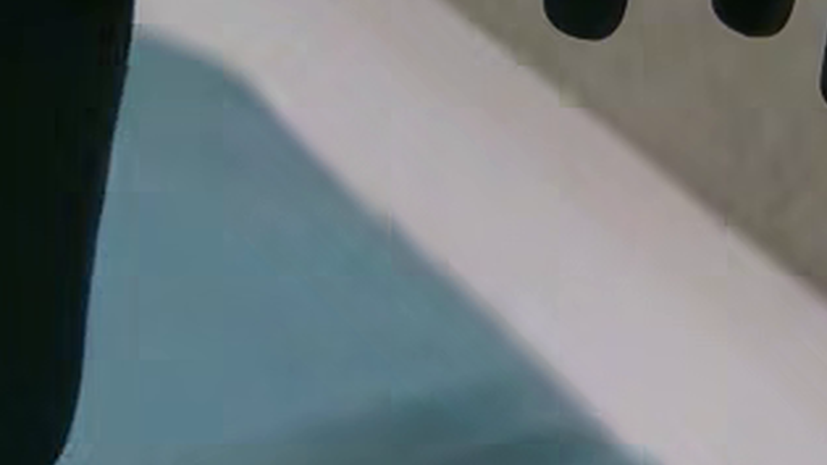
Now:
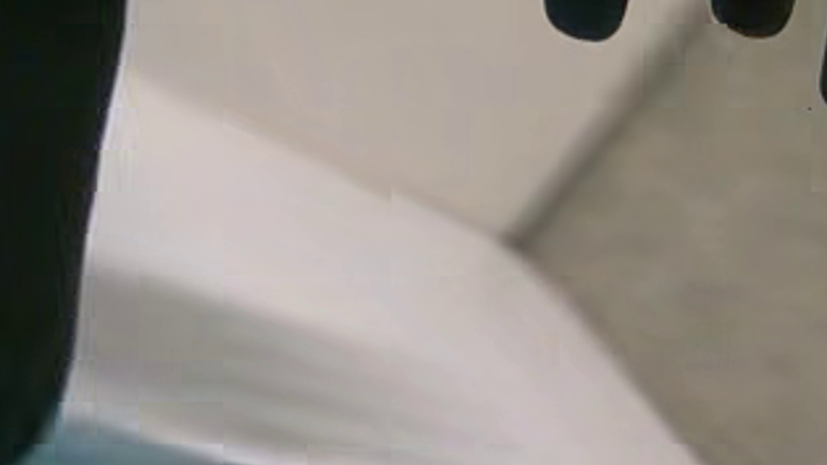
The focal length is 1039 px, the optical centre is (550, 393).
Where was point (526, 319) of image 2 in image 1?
out of view
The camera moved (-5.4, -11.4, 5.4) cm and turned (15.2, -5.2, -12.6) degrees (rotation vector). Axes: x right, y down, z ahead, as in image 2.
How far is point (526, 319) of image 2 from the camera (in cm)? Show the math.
Match in image 1: out of view, so can't triangulate
Depth by eye ≈ 78.6 cm
